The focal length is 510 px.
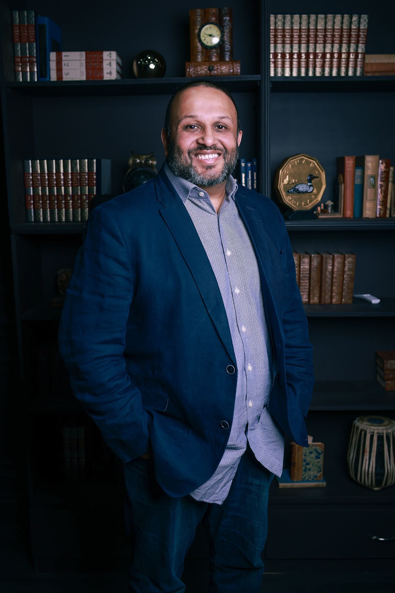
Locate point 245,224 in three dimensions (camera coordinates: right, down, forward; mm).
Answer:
(152, -228, 1616)

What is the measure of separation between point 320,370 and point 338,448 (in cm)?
46

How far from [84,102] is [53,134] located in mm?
220

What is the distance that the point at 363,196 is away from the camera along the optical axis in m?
2.36

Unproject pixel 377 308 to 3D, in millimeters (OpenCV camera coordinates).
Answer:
(838, 57, 2365)

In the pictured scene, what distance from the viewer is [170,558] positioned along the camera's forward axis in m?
1.53

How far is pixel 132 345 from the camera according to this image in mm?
1486

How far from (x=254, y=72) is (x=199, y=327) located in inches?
62.4

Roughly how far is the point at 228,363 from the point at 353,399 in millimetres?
1225

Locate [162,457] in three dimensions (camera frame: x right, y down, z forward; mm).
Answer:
(-97, 448, 1418)

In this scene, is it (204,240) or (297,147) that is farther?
(297,147)

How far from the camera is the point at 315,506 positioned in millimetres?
2396

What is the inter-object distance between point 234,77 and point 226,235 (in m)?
0.94

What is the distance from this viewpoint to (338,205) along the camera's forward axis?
7.91ft

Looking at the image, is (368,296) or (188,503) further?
(368,296)

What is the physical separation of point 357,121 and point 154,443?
1896mm

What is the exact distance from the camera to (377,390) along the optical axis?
254 cm

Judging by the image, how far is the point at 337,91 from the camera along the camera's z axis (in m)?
2.45

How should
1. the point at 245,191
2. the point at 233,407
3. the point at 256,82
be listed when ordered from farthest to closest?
the point at 256,82
the point at 245,191
the point at 233,407

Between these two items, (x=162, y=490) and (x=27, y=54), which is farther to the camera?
(x=27, y=54)

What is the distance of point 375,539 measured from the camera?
2359 millimetres

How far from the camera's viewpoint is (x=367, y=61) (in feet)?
7.45

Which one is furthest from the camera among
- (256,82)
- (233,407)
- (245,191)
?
(256,82)
